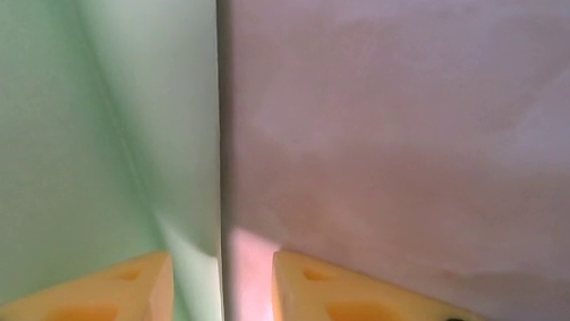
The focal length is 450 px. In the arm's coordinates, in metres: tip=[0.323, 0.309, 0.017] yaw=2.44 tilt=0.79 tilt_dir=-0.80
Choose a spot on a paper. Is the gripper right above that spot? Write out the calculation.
Paper: pixel (28, 53)
Going straight down, the gripper lands at: (247, 255)
Offset right in the image ≈ -0.022 m
Offset up in the image ≈ 0.047 m
Image right, in the arm's axes = (cos(yaw), sin(yaw)) = (cos(2.44), sin(2.44)) = (-0.764, 0.645)
Image up, in the arm's axes = (-sin(yaw), cos(yaw)) = (-0.645, -0.764)
Move = offset right × image right + offset up × image up = -0.022 × (-0.764, 0.645) + 0.047 × (-0.645, -0.764) = (-0.014, -0.050) m
Goal = tip + move = (0.323, 0.309) + (-0.014, -0.050) = (0.309, 0.259) m
Distance to move = √((-0.014)² + (-0.050)²) = 0.052 m
Lined up (within 0.02 m)? 0.052 ≥ 0.02, so no
